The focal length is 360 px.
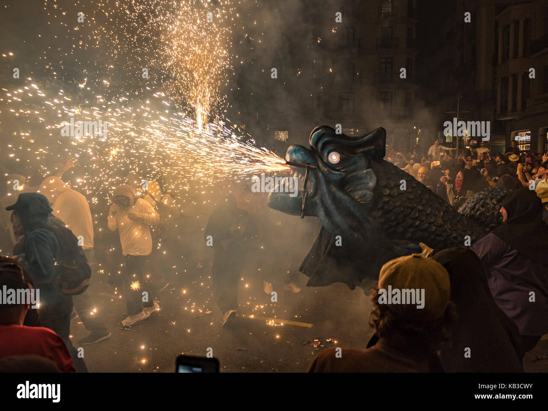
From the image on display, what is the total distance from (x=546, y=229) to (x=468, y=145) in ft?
49.8

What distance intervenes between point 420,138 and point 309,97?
436 inches

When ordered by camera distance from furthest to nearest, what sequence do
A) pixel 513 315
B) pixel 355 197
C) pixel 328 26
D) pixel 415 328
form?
pixel 328 26 → pixel 513 315 → pixel 355 197 → pixel 415 328

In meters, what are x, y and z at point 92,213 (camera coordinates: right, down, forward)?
(-4.47, 0.21, 8.80)

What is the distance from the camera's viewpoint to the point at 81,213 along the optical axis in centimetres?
618

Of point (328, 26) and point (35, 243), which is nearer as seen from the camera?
point (35, 243)

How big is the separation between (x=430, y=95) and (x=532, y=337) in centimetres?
3824

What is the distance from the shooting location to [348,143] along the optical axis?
2.52 meters

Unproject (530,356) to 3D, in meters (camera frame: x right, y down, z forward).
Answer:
(3.41, 2.00, 4.75)

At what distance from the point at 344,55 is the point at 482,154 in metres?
24.3

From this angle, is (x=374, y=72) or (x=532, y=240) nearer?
(x=532, y=240)

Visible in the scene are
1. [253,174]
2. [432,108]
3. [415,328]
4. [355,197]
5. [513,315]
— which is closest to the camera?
[415,328]

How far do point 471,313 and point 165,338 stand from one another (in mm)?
4628

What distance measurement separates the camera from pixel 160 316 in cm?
614

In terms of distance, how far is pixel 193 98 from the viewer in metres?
10.5

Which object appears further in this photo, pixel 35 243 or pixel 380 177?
pixel 35 243

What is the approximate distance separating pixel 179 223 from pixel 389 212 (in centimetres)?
668

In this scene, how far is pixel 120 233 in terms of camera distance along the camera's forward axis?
6.08 meters

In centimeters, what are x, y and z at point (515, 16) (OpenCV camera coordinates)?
(1751, -1375, 2594)

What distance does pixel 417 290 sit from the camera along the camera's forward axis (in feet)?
4.77

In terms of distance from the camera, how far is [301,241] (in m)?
8.67

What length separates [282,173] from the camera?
29.8 ft

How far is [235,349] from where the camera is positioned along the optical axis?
16.5 feet
